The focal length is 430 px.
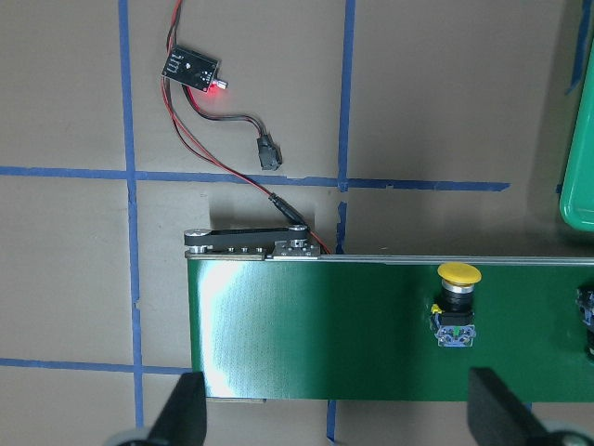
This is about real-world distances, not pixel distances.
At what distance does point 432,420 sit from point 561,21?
47.5cm

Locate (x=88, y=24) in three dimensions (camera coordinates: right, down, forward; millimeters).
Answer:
(-228, -212, 458)

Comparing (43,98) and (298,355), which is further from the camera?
(43,98)

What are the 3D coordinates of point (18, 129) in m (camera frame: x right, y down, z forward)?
(-0.318, -0.104, 0.481)

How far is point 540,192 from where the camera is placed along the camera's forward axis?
47.8 cm

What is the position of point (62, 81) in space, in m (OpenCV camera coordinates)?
(-0.262, -0.155, 0.470)

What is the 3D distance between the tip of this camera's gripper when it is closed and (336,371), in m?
0.297

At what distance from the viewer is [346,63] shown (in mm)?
458

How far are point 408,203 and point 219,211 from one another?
21.5 centimetres

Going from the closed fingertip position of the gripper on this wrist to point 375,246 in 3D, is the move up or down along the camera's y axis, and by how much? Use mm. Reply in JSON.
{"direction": "up", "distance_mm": 30}

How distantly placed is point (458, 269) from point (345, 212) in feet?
0.456

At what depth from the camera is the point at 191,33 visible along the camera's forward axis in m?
0.457

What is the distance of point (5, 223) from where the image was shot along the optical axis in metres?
0.502

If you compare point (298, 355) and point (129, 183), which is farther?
point (129, 183)

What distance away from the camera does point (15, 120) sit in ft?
1.572

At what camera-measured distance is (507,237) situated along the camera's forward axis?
48.8 centimetres

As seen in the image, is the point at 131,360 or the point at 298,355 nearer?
the point at 298,355

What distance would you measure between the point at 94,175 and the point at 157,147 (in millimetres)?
81

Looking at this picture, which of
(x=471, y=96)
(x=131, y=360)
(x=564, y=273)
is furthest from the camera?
(x=131, y=360)

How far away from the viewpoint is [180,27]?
0.456 metres

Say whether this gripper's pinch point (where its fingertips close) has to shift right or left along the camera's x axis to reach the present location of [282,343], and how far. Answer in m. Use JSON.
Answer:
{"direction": "left", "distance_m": 0.031}

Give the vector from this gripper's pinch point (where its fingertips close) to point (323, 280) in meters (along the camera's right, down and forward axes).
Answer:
(0.010, -0.001, 0.266)

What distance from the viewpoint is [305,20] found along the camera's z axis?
0.452 m

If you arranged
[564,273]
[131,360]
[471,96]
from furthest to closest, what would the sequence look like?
[131,360], [471,96], [564,273]

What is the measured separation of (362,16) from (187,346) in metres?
0.425

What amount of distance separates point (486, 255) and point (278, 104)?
0.290 metres

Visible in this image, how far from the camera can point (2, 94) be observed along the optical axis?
474mm
